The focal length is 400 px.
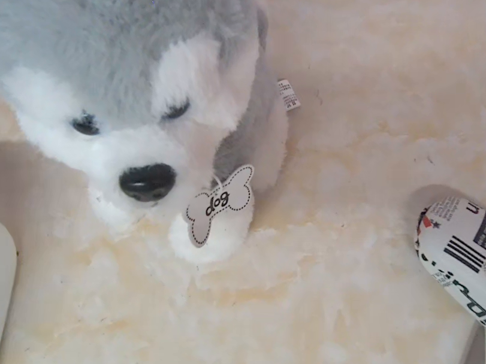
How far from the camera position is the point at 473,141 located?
32.5 cm

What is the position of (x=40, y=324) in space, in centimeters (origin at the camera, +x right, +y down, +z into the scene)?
(-15.1, 10.0, 31.0)

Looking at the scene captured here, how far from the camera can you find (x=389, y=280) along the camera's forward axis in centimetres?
29.6

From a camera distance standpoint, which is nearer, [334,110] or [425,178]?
[425,178]

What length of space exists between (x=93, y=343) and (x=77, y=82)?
0.224 metres

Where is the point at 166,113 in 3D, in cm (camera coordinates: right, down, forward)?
(-2.8, -2.4, 15.4)

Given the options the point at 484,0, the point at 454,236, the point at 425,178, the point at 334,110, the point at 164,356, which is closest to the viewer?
the point at 454,236

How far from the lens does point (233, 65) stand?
0.542ft

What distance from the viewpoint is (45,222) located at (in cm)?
34.0

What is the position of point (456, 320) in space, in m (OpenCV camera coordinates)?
(0.153, 0.092, 0.281)

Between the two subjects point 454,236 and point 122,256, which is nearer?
point 454,236

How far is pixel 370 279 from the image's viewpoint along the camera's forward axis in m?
0.297

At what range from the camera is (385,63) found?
358 mm

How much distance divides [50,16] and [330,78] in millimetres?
270

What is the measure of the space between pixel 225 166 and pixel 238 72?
0.068 metres

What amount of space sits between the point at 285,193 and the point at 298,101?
0.080 metres

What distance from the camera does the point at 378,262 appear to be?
0.301 m

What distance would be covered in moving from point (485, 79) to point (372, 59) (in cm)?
9.9

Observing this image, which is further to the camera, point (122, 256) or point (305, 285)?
point (122, 256)

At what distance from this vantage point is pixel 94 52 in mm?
134

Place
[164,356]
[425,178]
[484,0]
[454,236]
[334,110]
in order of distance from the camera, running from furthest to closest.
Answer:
[484,0] → [334,110] → [425,178] → [164,356] → [454,236]

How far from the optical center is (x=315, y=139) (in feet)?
1.116
